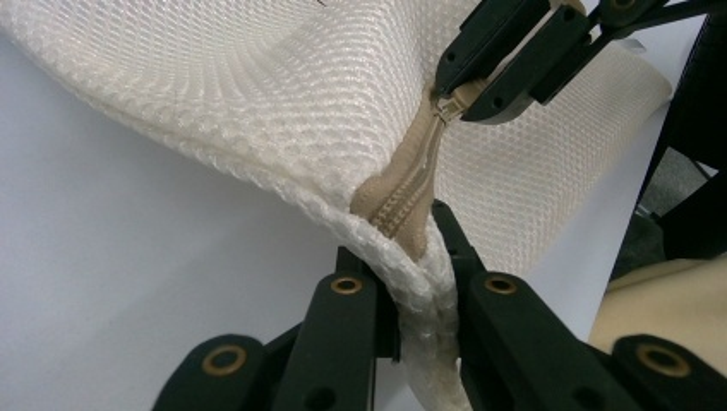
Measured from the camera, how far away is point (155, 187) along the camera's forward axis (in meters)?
0.119

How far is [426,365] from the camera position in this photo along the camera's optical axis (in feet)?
0.263

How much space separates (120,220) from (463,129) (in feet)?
0.424

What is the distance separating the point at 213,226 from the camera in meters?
0.118

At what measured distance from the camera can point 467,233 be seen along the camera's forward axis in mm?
131

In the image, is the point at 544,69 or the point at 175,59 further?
the point at 175,59

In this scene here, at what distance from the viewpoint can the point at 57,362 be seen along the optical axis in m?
0.091

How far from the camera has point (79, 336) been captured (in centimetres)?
9.5

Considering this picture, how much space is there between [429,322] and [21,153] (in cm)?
13.0

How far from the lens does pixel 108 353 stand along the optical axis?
0.095m

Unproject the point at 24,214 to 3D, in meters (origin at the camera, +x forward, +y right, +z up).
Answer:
(0.105, -0.096, -0.003)

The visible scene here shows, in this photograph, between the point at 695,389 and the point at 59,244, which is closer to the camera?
the point at 695,389

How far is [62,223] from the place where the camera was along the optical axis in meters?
0.106

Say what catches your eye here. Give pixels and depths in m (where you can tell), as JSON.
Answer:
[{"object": "plain white table", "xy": [129, 274], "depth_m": 0.105}, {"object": "white mesh bag", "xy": [258, 95]}, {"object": "tan zipper", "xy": [410, 194]}]

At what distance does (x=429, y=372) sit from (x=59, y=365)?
0.090 metres

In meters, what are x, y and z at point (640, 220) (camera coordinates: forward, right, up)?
(0.275, 0.206, -0.011)

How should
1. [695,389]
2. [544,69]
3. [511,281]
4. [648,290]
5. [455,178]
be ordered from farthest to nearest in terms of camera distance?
1. [648,290]
2. [455,178]
3. [544,69]
4. [511,281]
5. [695,389]

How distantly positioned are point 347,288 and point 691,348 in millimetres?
225
